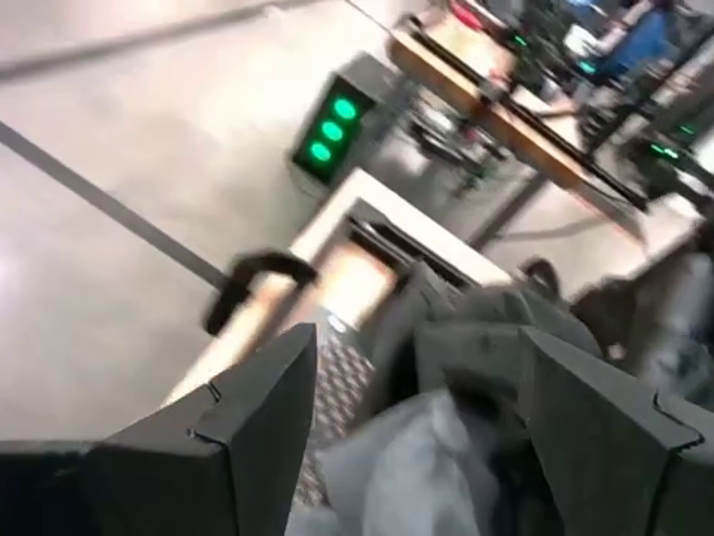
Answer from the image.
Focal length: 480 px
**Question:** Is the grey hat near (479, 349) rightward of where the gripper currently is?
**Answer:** yes

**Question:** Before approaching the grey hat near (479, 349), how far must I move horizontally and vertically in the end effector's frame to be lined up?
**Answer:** 1.3 in right, 1.9 in down.

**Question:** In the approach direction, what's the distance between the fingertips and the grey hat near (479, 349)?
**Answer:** 3.6 in forward.

